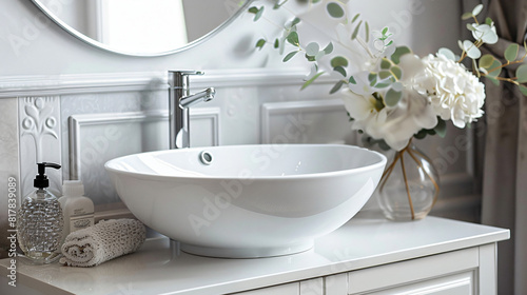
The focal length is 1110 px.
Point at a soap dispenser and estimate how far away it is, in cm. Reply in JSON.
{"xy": [40, 220], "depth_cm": 191.3}
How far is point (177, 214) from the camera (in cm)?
185.4
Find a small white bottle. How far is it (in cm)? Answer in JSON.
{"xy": [75, 208], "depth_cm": 199.3}
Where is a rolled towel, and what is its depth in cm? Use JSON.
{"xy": [102, 242], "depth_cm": 189.9}
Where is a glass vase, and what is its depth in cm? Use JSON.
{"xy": [408, 185], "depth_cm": 232.0}
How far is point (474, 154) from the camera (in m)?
2.76
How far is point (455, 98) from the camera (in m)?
2.18
